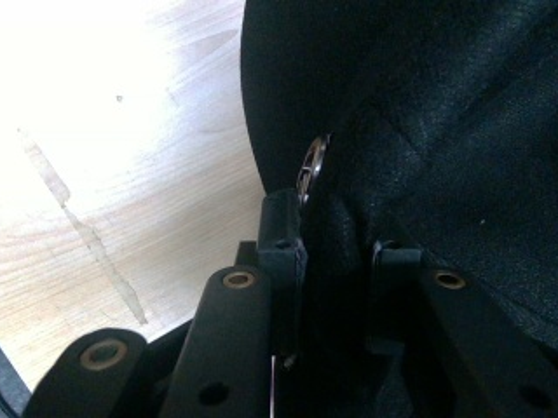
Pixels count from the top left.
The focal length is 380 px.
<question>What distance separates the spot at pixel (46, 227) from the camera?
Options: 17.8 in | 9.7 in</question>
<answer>9.7 in</answer>
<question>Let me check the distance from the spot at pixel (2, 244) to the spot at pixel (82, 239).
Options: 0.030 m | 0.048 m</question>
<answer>0.048 m</answer>
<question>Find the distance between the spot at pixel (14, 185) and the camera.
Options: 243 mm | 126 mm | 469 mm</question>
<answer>243 mm</answer>
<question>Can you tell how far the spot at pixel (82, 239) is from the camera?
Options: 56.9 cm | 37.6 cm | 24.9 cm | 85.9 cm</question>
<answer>24.9 cm</answer>
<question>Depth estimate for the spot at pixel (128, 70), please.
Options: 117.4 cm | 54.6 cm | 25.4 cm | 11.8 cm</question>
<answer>25.4 cm</answer>
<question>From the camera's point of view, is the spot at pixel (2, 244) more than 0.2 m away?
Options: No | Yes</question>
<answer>Yes</answer>
